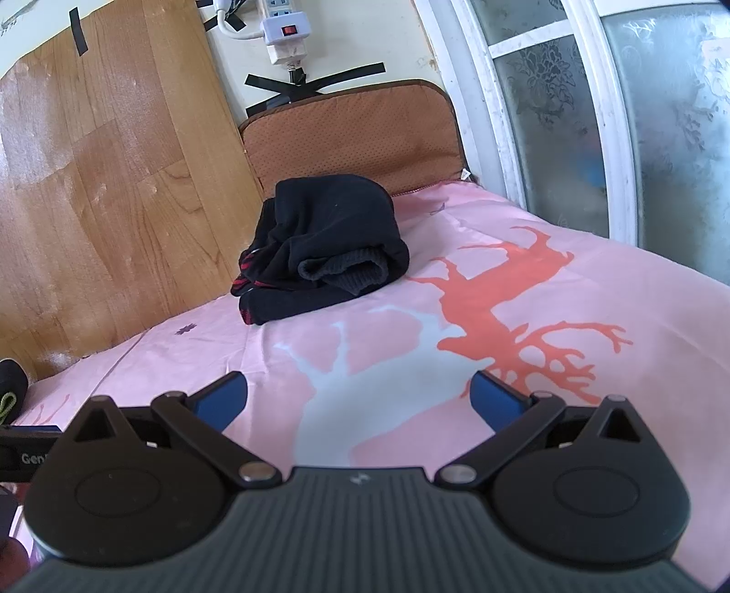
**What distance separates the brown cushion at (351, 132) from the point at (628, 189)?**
about 14.8 inches

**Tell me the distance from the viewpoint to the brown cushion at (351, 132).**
about 18.0 inches

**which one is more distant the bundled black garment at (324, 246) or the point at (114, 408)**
the bundled black garment at (324, 246)

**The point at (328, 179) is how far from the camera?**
about 15.2 inches

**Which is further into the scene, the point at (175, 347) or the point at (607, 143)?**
the point at (175, 347)

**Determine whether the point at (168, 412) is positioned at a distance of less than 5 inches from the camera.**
yes

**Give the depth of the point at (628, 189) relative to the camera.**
about 10.0 inches

